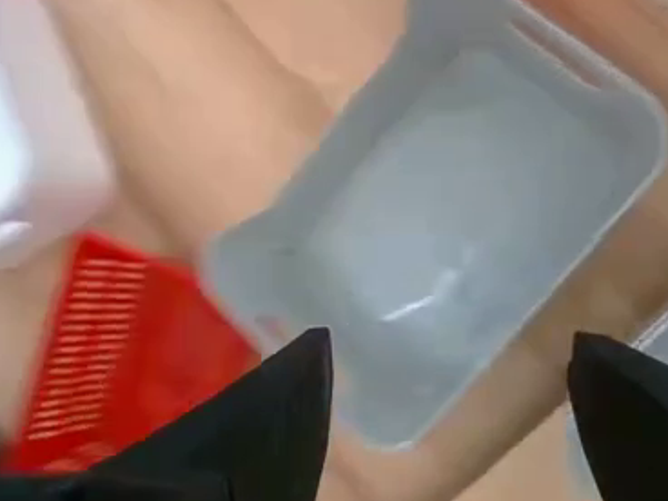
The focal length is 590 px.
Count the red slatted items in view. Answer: There is one red slatted item.
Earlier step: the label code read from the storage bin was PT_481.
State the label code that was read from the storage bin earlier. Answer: PT_481
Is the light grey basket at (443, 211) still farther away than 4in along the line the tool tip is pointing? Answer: yes
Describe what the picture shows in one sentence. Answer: A blurry view past two dark gripper fingers shows an empty light grey plastic tray on a tan surface, with a red slatted plastic item and a whitish container to the left and part of another pale item at the right edge.
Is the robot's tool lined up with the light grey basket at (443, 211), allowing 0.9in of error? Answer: no
